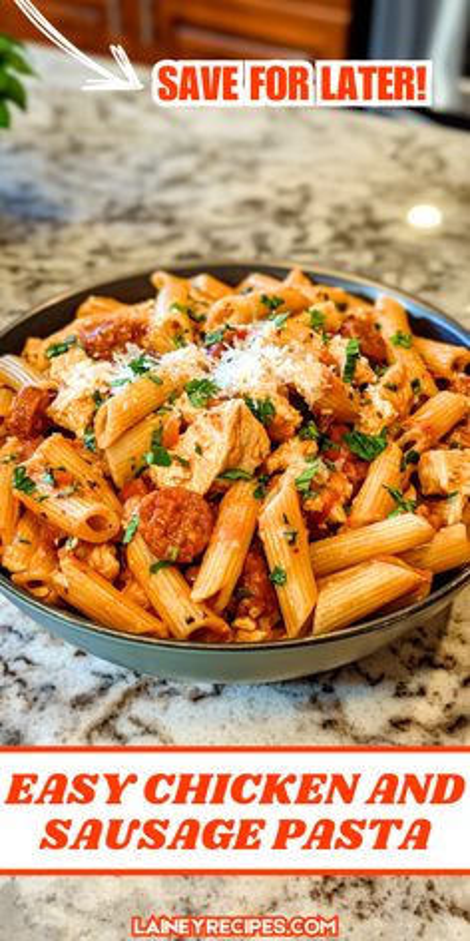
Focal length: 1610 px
Prompt: I want to know how far the penne pasta at (289, 555) is from the chicken piece at (216, 447).
Response: 4.1 centimeters

Prompt: What's the range from the camera to the sliced sausage at (176, 523)?
Response: 49.2 centimeters

Prompt: Camera-to-chicken piece at (216, 447) range?
Response: 49.9 centimeters

Prompt: Checking: how far is the penne pasta at (289, 555) from my camera right now?
Response: 49.1 centimeters

Prompt: From where this photo was taken, how far away is pixel (8, 455)?
Response: 52.9 centimeters

Prompt: How far away from the viewer does pixel (271, 399) sit?
Response: 51.4 centimeters

